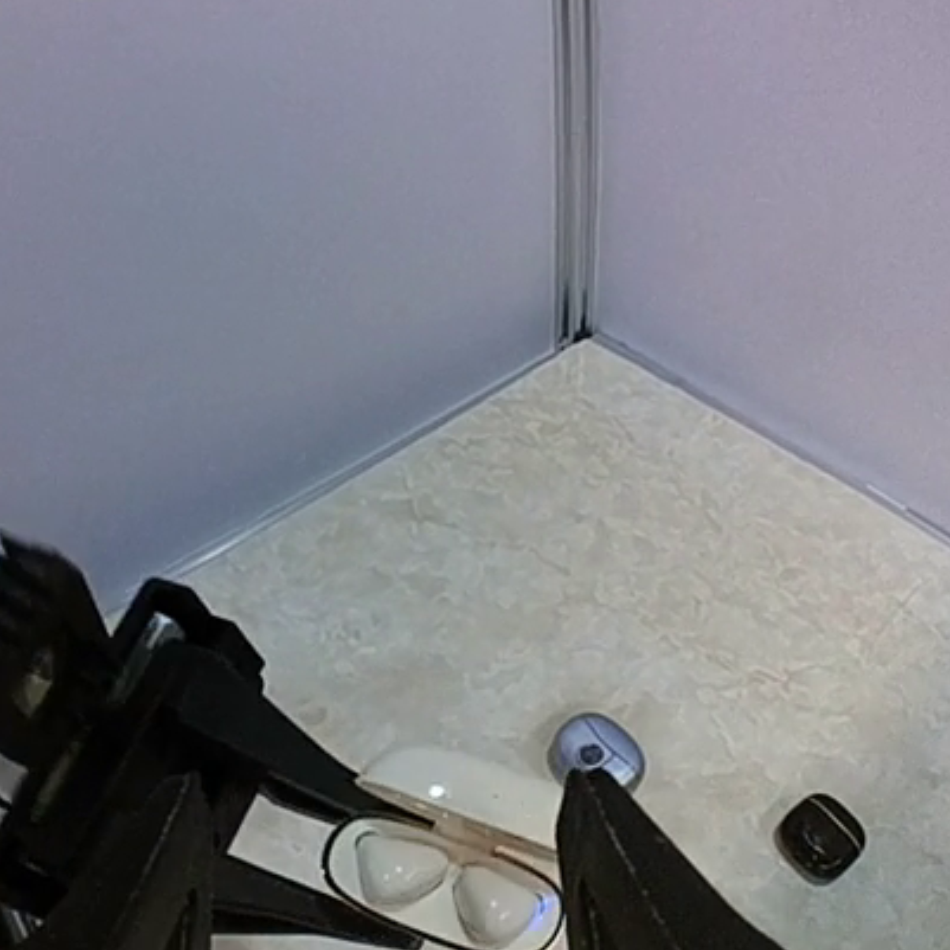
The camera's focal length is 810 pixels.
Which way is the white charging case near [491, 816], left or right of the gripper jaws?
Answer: right
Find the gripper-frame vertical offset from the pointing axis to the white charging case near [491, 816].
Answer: 2.0 in down
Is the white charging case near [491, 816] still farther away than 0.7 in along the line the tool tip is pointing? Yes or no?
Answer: yes
